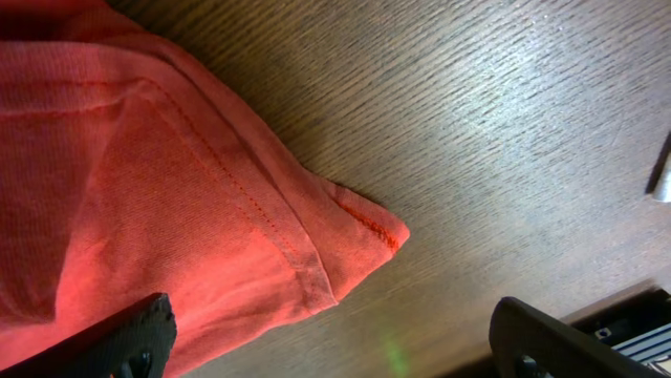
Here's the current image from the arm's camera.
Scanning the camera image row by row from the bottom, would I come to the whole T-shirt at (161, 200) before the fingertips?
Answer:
no
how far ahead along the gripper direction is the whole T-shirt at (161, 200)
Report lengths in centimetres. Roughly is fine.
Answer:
4 centimetres
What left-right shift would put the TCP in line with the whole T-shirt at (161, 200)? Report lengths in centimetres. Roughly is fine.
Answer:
left by 6 centimetres
